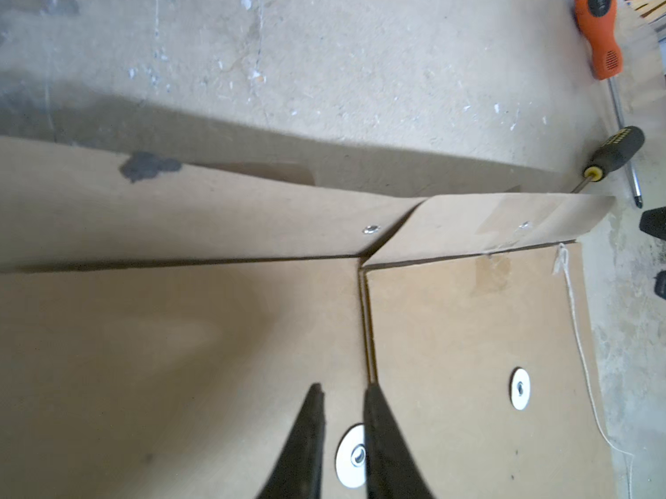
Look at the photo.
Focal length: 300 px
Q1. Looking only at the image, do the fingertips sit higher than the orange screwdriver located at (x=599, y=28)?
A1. no

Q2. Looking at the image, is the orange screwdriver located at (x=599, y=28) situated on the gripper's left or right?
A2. right

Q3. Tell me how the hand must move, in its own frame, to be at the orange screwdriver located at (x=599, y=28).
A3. right by 27.1 centimetres, then up by 12.8 centimetres, then forward by 31.5 centimetres

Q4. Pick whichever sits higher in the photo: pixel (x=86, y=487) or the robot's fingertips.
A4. the robot's fingertips

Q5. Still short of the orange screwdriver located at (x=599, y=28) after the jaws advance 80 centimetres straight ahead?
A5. no

